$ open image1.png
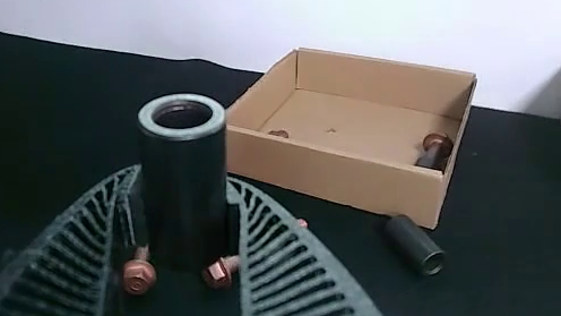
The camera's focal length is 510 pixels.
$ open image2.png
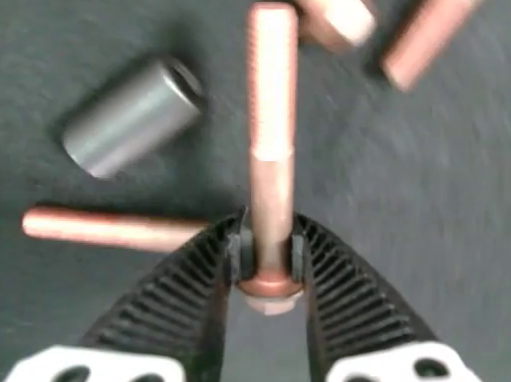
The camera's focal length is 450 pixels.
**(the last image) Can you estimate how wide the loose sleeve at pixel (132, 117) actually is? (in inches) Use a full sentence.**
In reality, the loose sleeve at pixel (132, 117) is 0.7 inches wide.

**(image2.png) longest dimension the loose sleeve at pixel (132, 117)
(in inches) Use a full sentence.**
Judging from the image, the loose sleeve at pixel (132, 117) is about 1.5 inches long.

